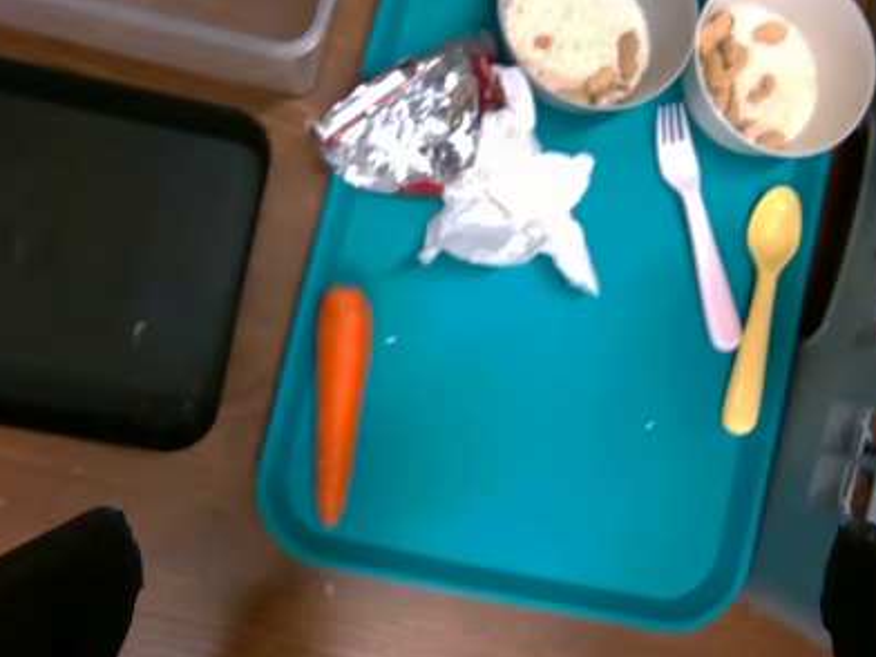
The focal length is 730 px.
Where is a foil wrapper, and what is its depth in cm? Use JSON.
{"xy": [398, 132], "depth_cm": 41.0}
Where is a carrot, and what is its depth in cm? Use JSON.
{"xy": [343, 322], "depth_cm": 40.1}
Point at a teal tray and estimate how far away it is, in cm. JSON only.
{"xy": [557, 483], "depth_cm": 44.3}
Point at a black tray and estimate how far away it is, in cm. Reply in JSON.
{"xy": [12, 202], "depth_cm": 40.2}
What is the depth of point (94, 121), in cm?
41.1
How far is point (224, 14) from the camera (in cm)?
42.8
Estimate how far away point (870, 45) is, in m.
0.44
